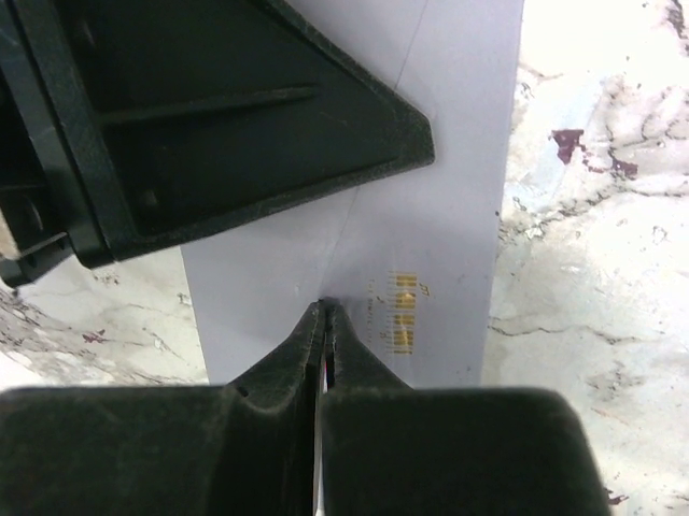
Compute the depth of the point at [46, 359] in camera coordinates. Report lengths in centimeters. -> 20.3cm.
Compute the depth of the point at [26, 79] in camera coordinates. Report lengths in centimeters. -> 6.3cm.
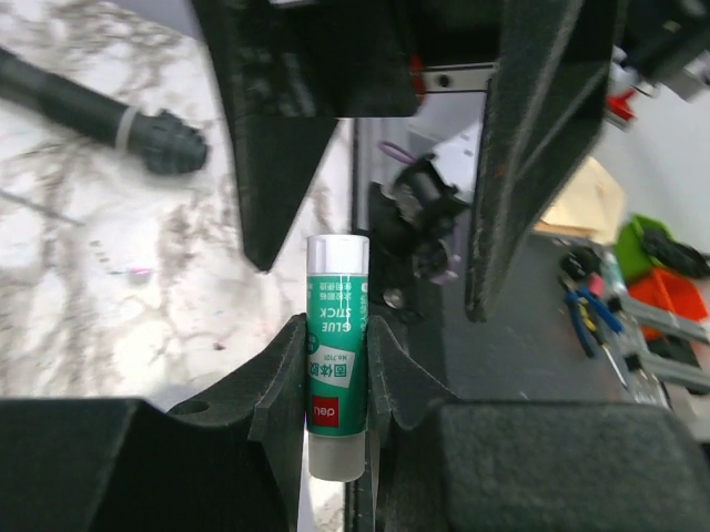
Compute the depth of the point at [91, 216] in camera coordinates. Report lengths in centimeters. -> 43.2cm.
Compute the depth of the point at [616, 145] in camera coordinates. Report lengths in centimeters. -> 249.6cm.
